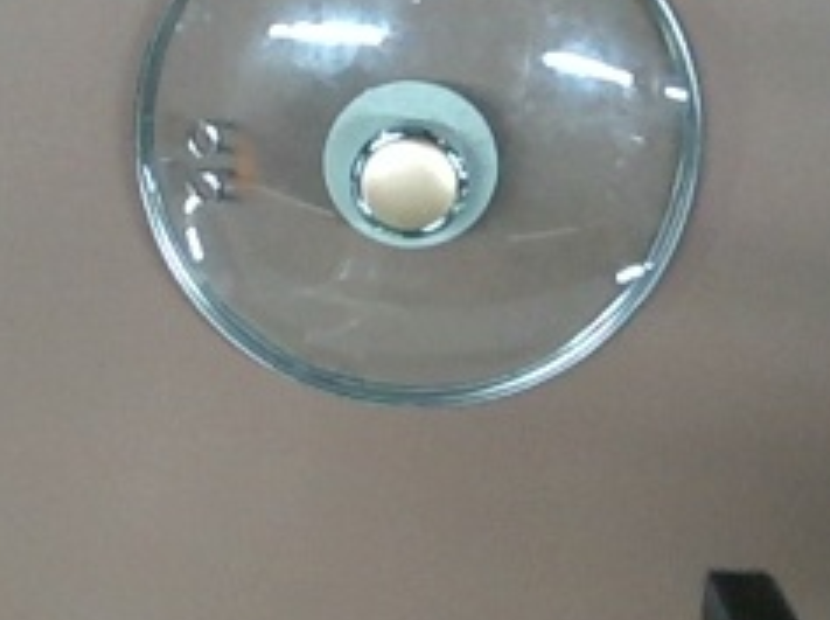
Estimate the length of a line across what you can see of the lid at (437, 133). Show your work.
True size ≈ 24.6 cm
Opposite edges: (134, 133), (705, 133)
Size in pixels = 705 - 134 = 571 px
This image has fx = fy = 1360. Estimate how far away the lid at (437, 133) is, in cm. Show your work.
Depth = focal length × true size / size in pixels = 1360 × 24.6 / 571 = 58.6 cm
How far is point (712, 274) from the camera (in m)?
0.599
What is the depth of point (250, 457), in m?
0.628
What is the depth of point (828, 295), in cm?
59.9
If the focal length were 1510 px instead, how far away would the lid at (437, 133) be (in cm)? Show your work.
Depth = focal length × true size / size in pixels = 1510 × 24.6 / 571 = 65.1 cm
